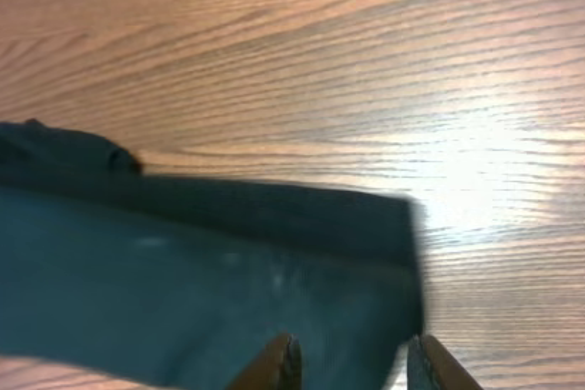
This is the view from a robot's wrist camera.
how far left or right do the fingers have to go to be in line with the dark cloth at (88, 264) 21.9cm to the left to line up with the dark cloth at (88, 264).
how far ahead along the gripper direction is the dark cloth at (88, 264) 24.6cm more.
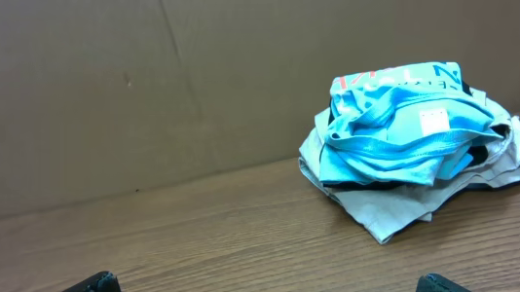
how far left or right do the fingers have to go to be in line with the garment at (385, 209) 13.7cm to the right to line up with the garment at (385, 209).
how far ahead along the gripper direction is the cloth at (407, 123) 25.4cm more.
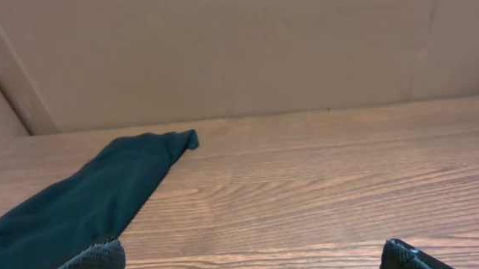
how far left or right do the fingers have to go to be in line with the black cloth at (82, 210) 22.0cm to the left to line up with the black cloth at (82, 210).
how far ahead along the gripper direction is the black cloth at (82, 210) 21.0cm more.
